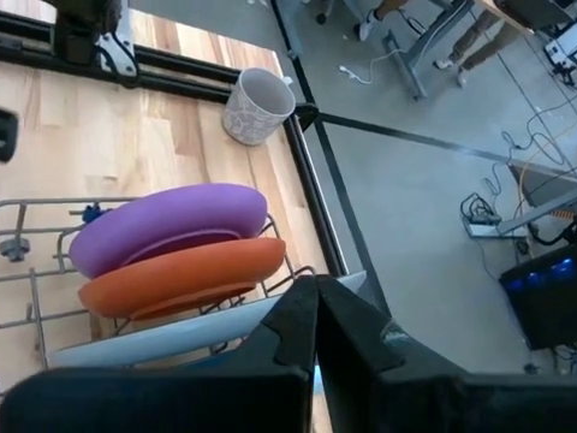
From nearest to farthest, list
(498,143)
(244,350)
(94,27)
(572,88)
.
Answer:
(244,350) < (94,27) < (498,143) < (572,88)

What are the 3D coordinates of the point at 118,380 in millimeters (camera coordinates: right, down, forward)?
(-15, 14, 33)

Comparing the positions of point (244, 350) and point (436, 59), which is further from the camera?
point (436, 59)

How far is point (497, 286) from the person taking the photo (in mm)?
2262

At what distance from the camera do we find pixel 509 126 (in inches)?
138.26

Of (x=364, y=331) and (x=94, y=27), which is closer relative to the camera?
(x=364, y=331)

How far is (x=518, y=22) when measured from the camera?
233.8cm

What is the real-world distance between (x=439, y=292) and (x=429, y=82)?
1868 millimetres

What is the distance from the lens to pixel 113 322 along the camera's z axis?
425 millimetres

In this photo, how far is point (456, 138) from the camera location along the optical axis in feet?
9.38

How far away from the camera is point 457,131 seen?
115.49 inches

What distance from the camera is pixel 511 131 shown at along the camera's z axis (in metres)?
3.48

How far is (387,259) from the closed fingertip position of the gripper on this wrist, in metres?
1.85

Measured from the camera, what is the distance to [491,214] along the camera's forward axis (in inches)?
100.92

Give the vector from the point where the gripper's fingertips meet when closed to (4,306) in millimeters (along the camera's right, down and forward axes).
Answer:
(-297, 72, 272)

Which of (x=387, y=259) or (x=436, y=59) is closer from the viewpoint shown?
(x=387, y=259)

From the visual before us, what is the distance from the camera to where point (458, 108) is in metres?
3.13

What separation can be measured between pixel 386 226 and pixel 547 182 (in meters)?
2.07

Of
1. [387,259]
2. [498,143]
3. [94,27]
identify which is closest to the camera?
[94,27]

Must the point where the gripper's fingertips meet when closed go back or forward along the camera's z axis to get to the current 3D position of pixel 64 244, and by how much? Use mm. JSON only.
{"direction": "forward", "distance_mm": 329}

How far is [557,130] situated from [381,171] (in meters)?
2.89

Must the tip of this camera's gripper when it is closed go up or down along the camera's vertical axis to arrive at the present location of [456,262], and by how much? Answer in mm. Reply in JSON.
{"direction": "down", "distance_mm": 236}

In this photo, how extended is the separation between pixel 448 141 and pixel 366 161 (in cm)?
96.8

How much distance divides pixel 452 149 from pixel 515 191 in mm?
651

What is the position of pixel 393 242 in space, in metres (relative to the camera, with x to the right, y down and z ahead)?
(0.527, 0.130, 1.970)

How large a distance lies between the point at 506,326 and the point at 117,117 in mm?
2260

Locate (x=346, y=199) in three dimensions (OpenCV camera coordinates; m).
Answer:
(0.287, -0.086, 1.942)
